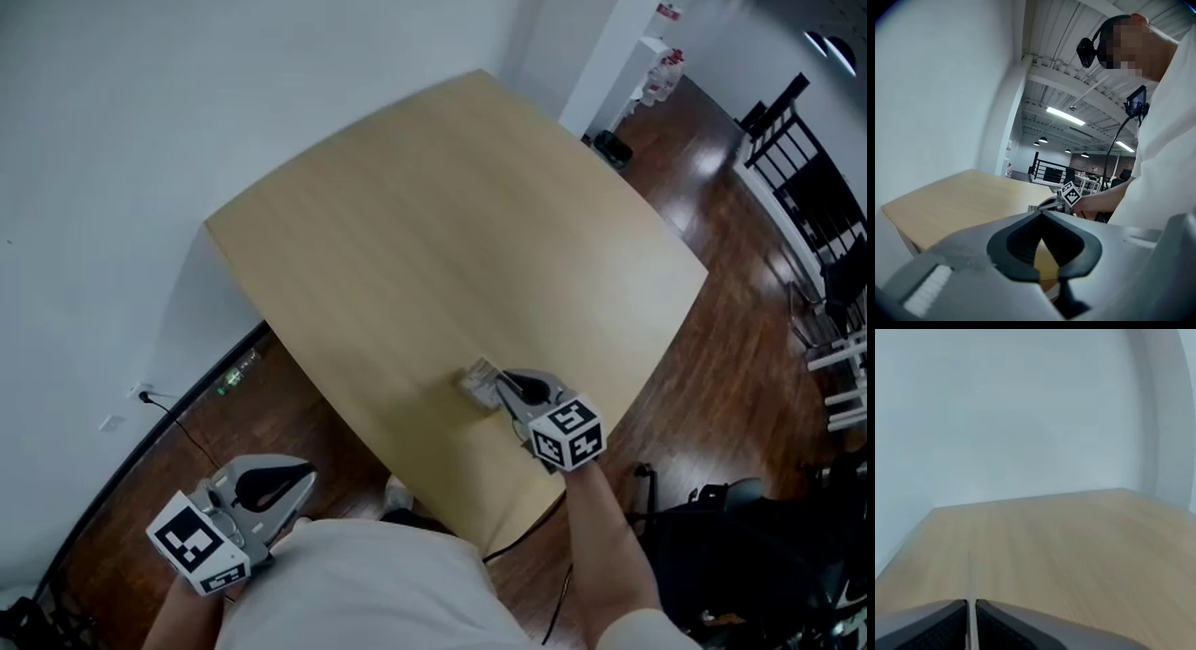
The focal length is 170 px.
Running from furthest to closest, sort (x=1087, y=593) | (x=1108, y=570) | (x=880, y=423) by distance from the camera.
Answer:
(x=880, y=423)
(x=1108, y=570)
(x=1087, y=593)

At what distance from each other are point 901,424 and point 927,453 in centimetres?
18.8

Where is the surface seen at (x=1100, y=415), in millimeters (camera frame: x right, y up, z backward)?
(322, 352, -865)

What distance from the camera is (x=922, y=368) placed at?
0.59 meters

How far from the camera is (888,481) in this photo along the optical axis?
63.7cm

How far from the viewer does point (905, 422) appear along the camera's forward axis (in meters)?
0.62

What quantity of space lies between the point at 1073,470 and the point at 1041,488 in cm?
17.7

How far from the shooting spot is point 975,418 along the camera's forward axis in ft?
2.31

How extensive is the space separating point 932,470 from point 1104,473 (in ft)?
2.74

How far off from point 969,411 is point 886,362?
0.48 metres

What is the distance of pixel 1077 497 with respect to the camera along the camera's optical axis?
31.31 inches

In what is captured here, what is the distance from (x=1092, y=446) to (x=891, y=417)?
3.081ft

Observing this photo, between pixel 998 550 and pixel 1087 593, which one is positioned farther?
pixel 998 550

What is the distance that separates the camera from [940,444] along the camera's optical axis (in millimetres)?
683

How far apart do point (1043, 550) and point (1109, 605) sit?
0.18 m

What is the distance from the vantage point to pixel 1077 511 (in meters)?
0.62

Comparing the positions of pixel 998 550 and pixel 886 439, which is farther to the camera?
pixel 886 439

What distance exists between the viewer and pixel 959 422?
0.69m

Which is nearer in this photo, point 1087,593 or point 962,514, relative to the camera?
point 1087,593

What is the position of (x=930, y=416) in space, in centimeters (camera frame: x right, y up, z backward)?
(-42.7, 33.7, -64.7)

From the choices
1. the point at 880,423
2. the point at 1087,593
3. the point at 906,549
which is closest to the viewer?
the point at 1087,593

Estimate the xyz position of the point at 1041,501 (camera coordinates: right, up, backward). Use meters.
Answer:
(0.025, -0.048, -0.763)

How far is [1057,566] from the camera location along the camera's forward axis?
1.075 ft
